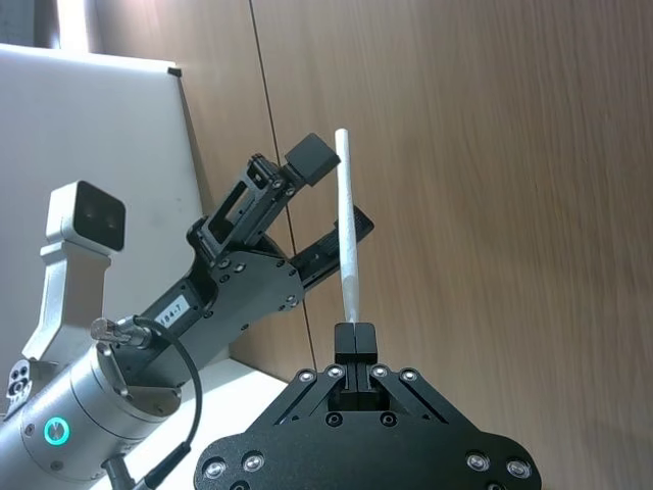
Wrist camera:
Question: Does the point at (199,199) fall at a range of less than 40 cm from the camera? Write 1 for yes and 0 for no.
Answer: 0

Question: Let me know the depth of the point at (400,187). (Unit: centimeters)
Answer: 43 cm.

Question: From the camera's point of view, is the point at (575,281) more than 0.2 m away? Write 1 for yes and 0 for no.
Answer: 1

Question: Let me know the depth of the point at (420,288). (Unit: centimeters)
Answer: 44 cm, roughly.

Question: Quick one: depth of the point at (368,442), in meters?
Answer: The depth is 0.11 m.

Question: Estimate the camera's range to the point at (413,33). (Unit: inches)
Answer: About 15 in from the camera.

